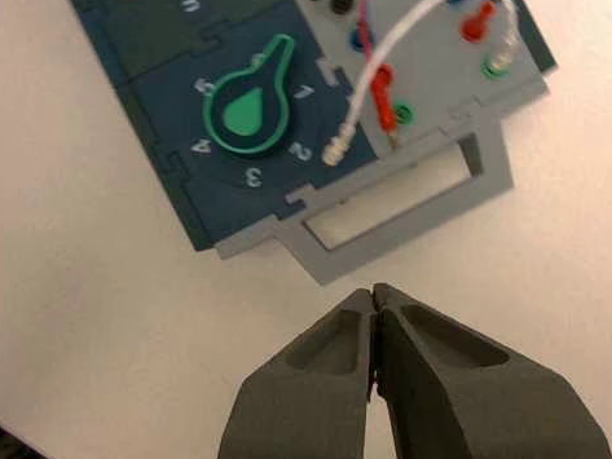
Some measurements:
excess range of the point at (580, 117) relative to the point at (335, 172) (centimeters): 7.4
depth of the point at (260, 201) (centimeters): 29.5
nearer the camera, the point at (430, 164) or the point at (205, 237): point at (205, 237)
farther from camera (the point at (365, 101) vs the point at (65, 202)): point at (65, 202)
